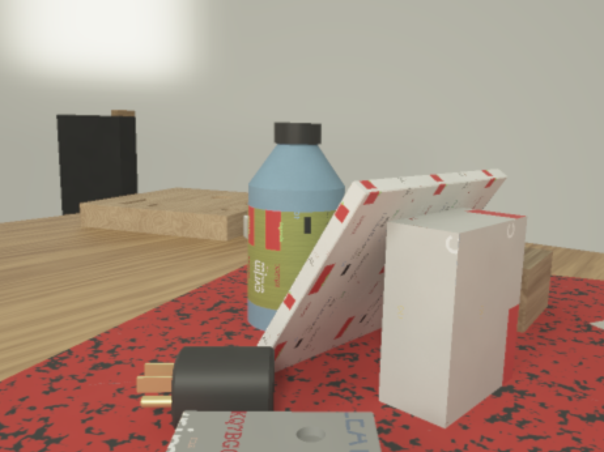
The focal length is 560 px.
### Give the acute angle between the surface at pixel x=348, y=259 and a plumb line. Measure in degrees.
33

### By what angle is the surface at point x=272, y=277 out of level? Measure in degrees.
90

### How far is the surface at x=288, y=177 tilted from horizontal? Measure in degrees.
55

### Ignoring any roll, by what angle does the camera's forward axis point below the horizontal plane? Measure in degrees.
10

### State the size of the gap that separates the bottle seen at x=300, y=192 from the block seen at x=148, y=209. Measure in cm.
22.9

